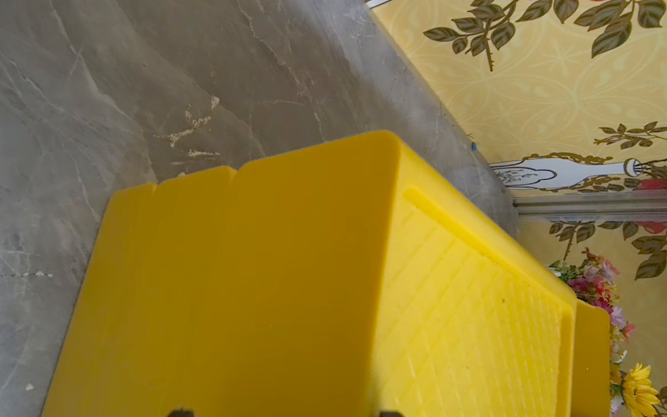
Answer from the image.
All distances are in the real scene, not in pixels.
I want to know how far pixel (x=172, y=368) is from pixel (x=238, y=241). around 0.050 m
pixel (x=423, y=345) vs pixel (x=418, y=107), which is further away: pixel (x=418, y=107)
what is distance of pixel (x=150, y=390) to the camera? around 0.133 m
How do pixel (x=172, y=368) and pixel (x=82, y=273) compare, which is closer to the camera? pixel (x=172, y=368)
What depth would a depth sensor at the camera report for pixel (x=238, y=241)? around 0.127 m
